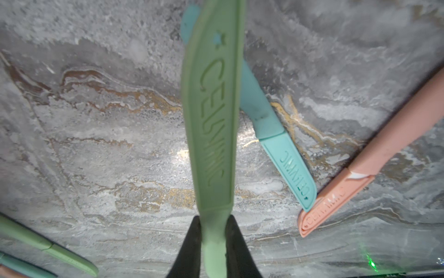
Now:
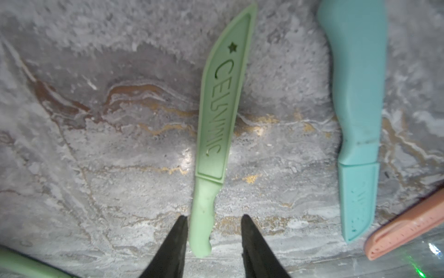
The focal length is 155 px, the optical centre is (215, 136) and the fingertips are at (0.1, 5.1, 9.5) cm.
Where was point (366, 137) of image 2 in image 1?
[258, 113]
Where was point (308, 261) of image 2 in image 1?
[253, 238]
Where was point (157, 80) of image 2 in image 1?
[96, 67]
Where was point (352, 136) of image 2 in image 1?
[249, 114]
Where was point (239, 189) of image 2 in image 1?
[177, 162]
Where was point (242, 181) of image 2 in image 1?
[178, 155]
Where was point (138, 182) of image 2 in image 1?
[95, 153]
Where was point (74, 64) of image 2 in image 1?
[36, 53]
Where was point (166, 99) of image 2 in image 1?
[106, 82]
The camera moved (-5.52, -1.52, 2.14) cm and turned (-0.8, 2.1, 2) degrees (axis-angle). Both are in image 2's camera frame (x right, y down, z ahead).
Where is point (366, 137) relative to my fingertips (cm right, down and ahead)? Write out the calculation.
In image 1: (258, 113)
Lens distortion: small
Corrected for the turn = (258, 113) rotated by (0.8, -2.1, -2) degrees = (251, 110)
Disparity in x = 251 - 366 = -115 px
Pixels from centre = 251 - 215 = 36 px
Depth = (focal length * move right - pixels from centre * move ahead) / disparity = (155 * (-5.52) - 36 * 2.14) / (-115) = (-855.6 - 77.04) / (-115) = -932.64 / (-115) = 8.1 cm
Right of the camera = (x - centre x) * depth / focal length = (366 - 215) * 8.1 / 155 = 7.9 cm
Down from the camera = (y - centre y) * depth / focal length = (137 - 136) * 8.1 / 155 = 0.1 cm
From the fingertips = (right, down, depth) - fingertips = (7.9, 0.1, 8.1) - (0.1, 5.1, 9.5) = (7.8, -5.0, -1.4) cm
Between the fingers? no
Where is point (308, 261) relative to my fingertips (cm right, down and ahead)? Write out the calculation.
In image 1: (253, 238)
Lens distortion: small
Corrected for the turn = (253, 238) rotated by (0.8, -2.1, -2) degrees = (250, 233)
Disparity in x = 250 - 308 = -58 px
Pixels from centre = 250 - 215 = 35 px
Depth = (focal length * move right - pixels from centre * move ahead) / disparity = (155 * (-5.52) - 35 * 2.14) / (-58) = (-855.6 - 74.9) / (-58) = -930.5 / (-58) = 16.0 cm
Right of the camera ≈ 9.6 cm
Down from the camera ≈ 12.0 cm
From the fingertips = (right, down, depth) - fingertips = (9.6, 12.0, 16.0) - (0.1, 5.1, 9.5) = (9.5, 6.9, 6.5) cm
Between the fingers? no
